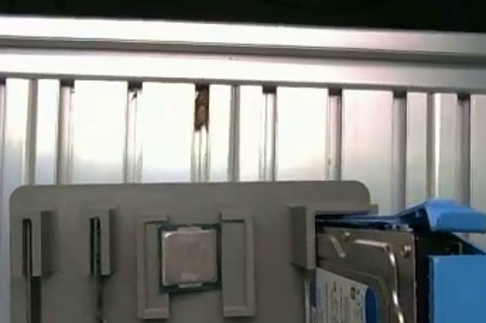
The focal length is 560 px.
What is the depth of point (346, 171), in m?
0.335
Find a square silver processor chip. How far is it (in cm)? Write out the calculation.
Location: (190, 264)
Edges: (190, 226), (190, 288)
Size in pixels = 288 − 226 = 62 px
Physical size ≈ 3.5 cm
Distance from the camera = focal length × physical size / size in pixels = 560 × 3.5 / 62 = 31.6 cm
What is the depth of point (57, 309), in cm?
31.6
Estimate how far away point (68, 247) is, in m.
0.316
